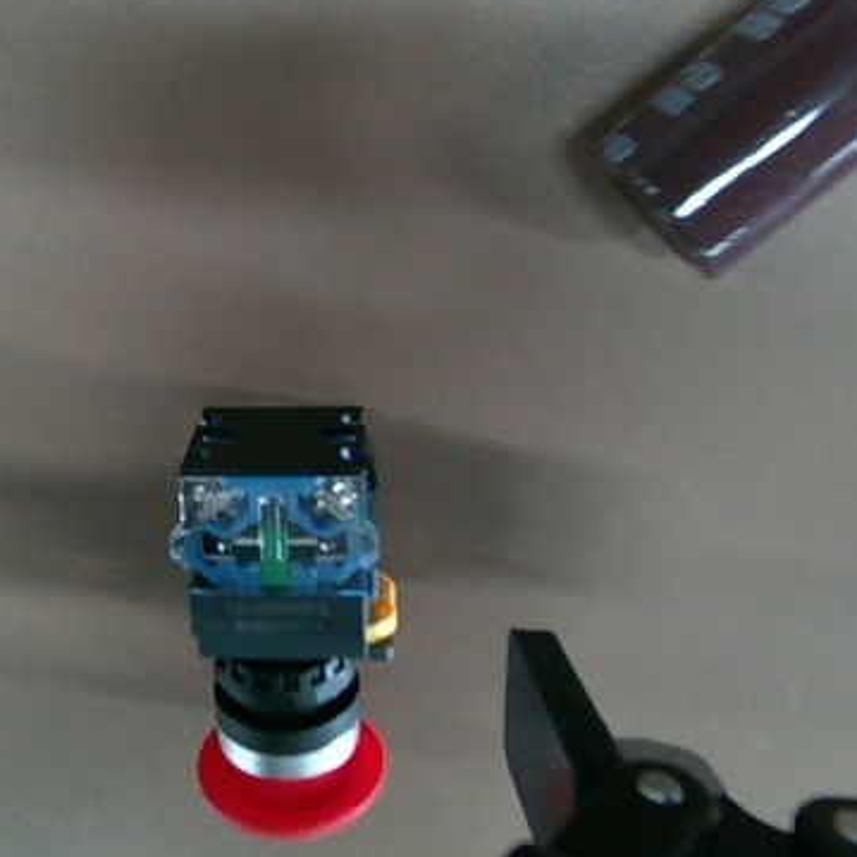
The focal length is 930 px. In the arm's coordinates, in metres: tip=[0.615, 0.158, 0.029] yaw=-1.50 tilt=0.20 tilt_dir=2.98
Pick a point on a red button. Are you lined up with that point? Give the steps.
Red button: pixel (278, 660)
Where the gripper would land: (246, 632)
Offset right in the picture ≈ 0.005 m
Offset up in the picture ≈ -0.008 m
Picture right, in the arm's axes = (cos(yaw), sin(yaw)) = (cos(-1.50), sin(-1.50)) = (0.071, -0.997)
Picture up, in the arm's axes = (-sin(yaw), cos(yaw)) = (0.997, 0.071)
Move = offset right × picture right + offset up × picture up = 0.005 × (0.071, -0.997) + (-0.008) × (0.997, 0.071) = (-0.008, -0.006) m
New position = tip + move = (0.615, 0.158) + (-0.008, -0.006) = (0.607, 0.152) m
Distance to move = √((-0.008)² + (-0.006)²) = 0.010 m
Lined up (within 0.02 m)? 0.010 < 0.02, so yes
